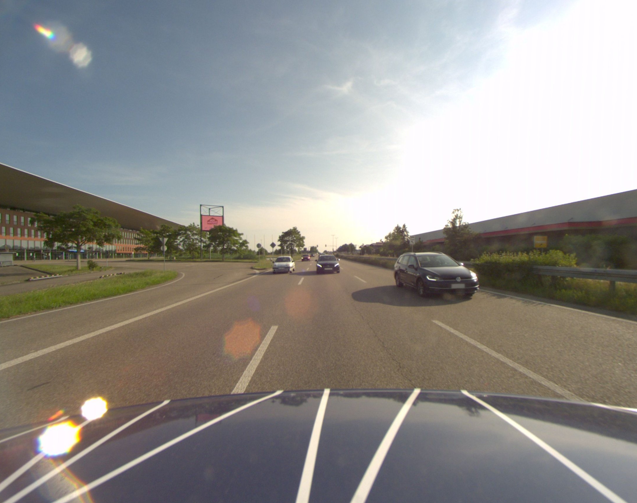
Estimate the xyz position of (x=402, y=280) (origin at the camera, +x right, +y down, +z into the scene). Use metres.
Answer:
(3.35, 1.16, 10.54)

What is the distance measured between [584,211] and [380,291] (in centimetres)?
4590

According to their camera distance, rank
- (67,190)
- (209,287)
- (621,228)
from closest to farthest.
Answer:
(209,287) < (621,228) < (67,190)

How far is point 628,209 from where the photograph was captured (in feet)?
106

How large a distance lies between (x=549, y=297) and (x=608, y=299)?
121cm

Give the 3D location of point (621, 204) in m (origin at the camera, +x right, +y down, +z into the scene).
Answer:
(39.09, -6.01, 33.18)

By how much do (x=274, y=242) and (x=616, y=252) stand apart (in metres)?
36.8

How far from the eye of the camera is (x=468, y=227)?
58.2 m

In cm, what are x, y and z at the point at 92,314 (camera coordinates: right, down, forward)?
(-721, 202, 875)

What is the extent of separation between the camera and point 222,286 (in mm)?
15072

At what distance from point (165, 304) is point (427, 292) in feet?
32.6

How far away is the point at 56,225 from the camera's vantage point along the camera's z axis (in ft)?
115

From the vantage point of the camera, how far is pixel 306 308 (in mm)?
8193

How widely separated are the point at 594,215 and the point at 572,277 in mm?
43075

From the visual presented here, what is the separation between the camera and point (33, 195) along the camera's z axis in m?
82.6

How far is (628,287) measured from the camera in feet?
20.7

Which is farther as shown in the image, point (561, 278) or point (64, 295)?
point (64, 295)

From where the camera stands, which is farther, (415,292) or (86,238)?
(86,238)

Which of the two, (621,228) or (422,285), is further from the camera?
(621,228)

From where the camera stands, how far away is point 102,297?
38.3ft

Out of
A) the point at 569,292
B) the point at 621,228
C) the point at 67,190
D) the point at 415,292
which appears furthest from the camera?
the point at 67,190

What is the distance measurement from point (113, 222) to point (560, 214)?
6827 cm

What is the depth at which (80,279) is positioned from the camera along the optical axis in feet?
81.2
